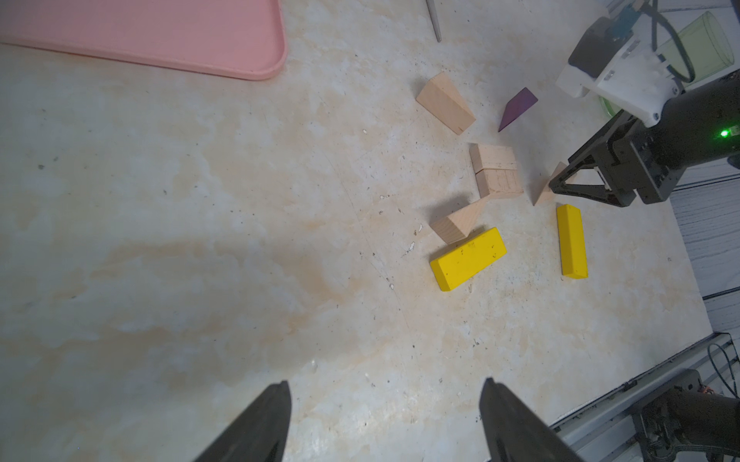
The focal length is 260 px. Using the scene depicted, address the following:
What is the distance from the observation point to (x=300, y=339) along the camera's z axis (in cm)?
18.9

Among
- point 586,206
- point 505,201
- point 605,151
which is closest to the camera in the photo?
point 605,151

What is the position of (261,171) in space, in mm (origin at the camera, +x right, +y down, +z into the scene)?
(-88, -49, 201)

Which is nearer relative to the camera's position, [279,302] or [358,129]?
[279,302]

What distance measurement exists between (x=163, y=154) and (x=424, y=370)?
9.90 inches

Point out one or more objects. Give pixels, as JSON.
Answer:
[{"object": "green indicator light", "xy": [724, 132]}]

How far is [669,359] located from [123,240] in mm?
677

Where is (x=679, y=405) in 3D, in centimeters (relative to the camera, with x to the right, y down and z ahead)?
(38.4, 19.7, 32.4)

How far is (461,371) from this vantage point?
0.239 metres

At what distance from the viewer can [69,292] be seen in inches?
5.71

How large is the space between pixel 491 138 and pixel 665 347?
42.1 centimetres

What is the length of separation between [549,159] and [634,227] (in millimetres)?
220

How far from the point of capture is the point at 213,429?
0.520 ft

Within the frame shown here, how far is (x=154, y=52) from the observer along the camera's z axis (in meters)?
0.186

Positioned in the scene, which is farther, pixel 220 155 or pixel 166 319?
pixel 220 155

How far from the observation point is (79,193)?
15.5 cm

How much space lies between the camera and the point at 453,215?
23.8 cm

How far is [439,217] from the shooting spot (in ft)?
0.875
